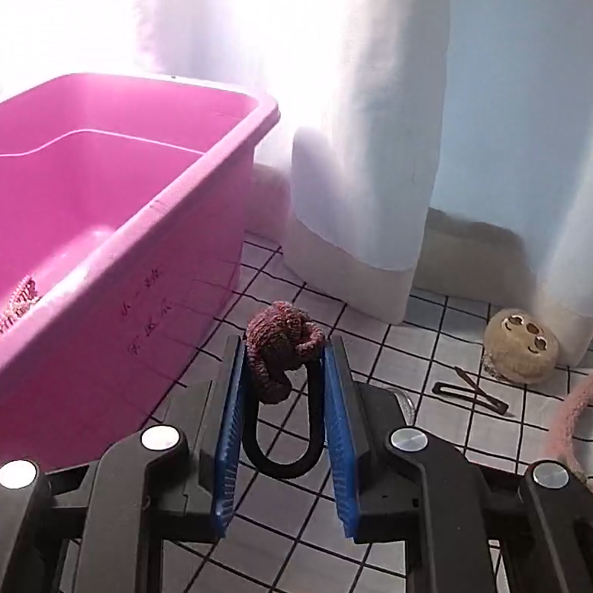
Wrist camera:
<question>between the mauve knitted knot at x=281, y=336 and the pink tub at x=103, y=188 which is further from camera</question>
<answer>The pink tub.</answer>
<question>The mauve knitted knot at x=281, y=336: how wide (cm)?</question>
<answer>Around 1.7 cm across.</answer>
